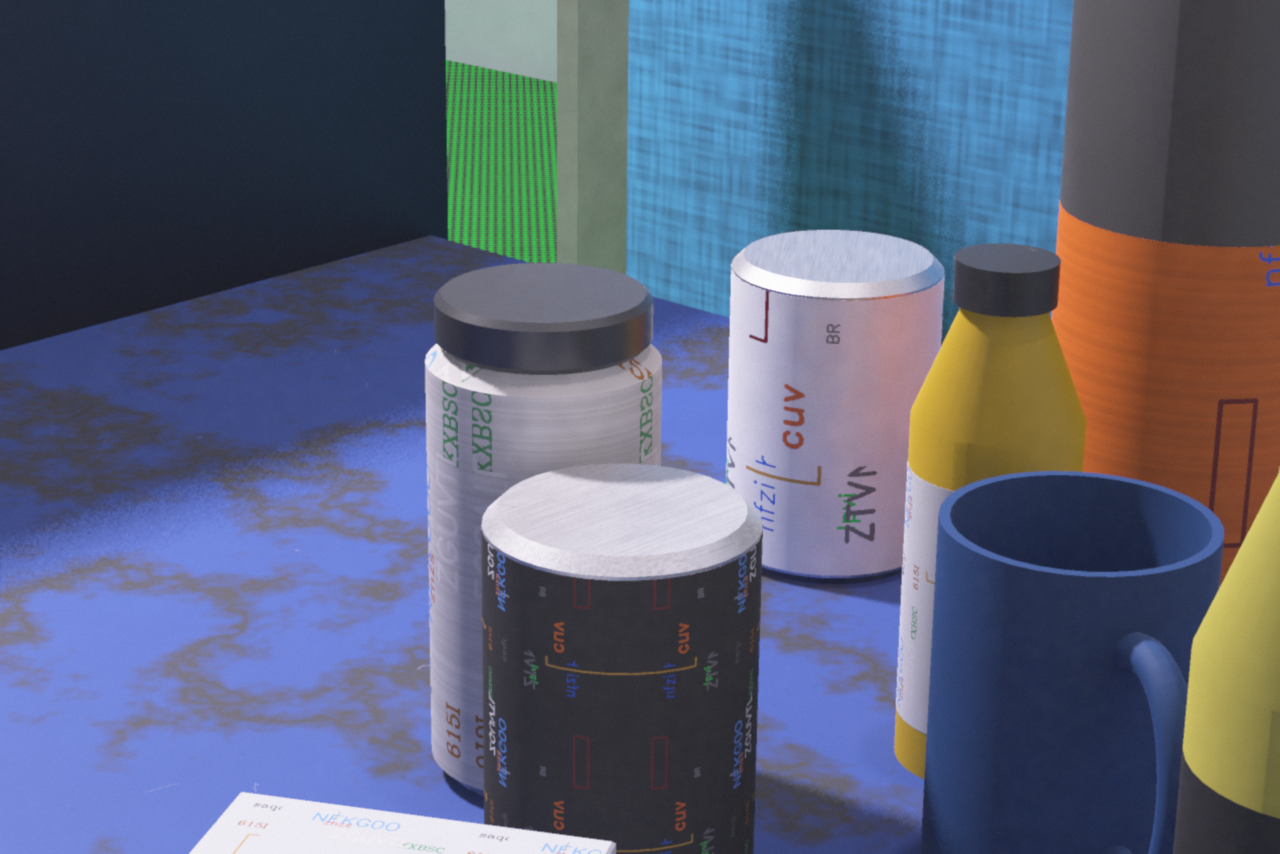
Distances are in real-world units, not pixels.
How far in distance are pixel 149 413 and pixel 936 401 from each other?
17.19 inches

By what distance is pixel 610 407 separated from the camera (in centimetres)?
73.4

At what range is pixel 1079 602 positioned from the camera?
669 mm

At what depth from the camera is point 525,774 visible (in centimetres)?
69.7

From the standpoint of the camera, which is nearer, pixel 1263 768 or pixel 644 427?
pixel 1263 768

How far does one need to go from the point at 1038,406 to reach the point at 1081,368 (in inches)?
2.62

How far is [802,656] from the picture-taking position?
876 millimetres

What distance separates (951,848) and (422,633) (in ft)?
0.789

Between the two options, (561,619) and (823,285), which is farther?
(823,285)

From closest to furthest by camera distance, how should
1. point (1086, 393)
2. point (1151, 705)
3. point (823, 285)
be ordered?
point (1151, 705) → point (1086, 393) → point (823, 285)

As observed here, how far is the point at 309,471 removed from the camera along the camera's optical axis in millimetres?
1032

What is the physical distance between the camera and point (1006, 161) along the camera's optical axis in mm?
1304

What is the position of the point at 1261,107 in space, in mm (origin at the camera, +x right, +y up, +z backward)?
(178, 92, -765)

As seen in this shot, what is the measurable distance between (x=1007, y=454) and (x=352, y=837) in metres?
0.229

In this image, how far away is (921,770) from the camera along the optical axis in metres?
0.795

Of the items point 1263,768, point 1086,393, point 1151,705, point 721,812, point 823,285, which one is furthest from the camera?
point 823,285

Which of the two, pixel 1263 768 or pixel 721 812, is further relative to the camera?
pixel 721 812

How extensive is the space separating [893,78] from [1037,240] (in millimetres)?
113

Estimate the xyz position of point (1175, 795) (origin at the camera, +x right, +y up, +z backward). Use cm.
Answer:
(13.0, -9.0, -64.9)

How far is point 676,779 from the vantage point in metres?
0.690

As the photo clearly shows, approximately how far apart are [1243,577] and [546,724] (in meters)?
0.214

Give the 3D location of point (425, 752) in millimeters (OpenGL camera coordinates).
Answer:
(-65, -99, -808)

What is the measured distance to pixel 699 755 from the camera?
2.268 feet
